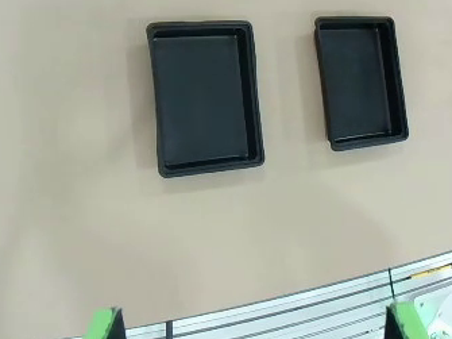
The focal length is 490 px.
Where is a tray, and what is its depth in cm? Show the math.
Location: (205, 87)
Edge pixels: (155, 101), (256, 92)
Span in the image = sqrt((256 - 155)^2 + (101 - 92)^2) = 101 px
Real span: about 13.1 cm
Distance from the camera = focal length * real span / span in the image = 490 * 13.1 / 101 = 63.6 cm
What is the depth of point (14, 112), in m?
0.54
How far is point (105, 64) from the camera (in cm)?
57.8
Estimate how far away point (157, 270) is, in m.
0.61
